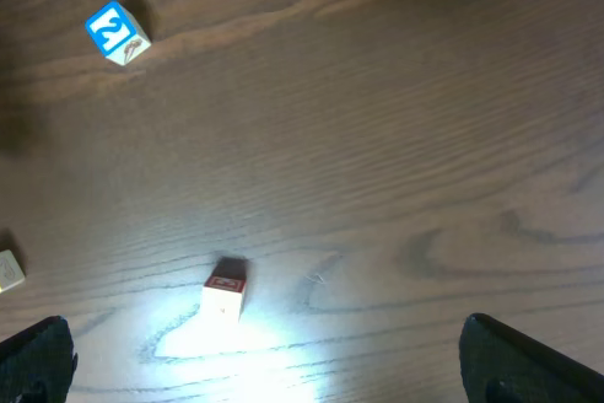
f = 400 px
If this photo were printed on thin paper and viewed through the back against a light, would the block at (114, 30) appear to the right or left of the cube at (224, 289)? Return JSON.
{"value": "right"}
If the image is revealed gradually from the bottom up, which of the block at (114, 30) or the cube at (224, 289) appears first? Return JSON.
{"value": "the cube"}
Which direction, right or left, would the cube at (224, 289) need to go to end up on the other side of the block at (114, 30) as seen by the camera? Return JSON.
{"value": "left"}
